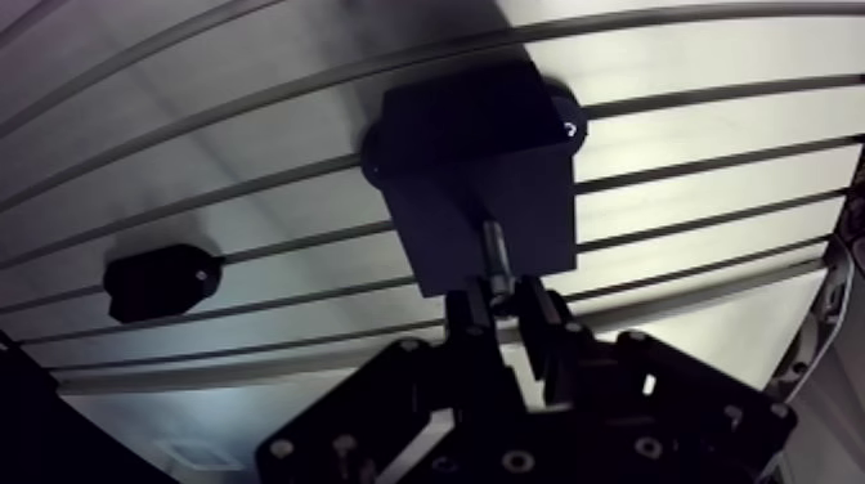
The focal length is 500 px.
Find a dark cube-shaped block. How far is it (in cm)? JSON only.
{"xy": [476, 167], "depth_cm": 18.3}
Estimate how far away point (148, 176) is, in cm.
26.6
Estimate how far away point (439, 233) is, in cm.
20.6
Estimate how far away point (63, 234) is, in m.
0.296
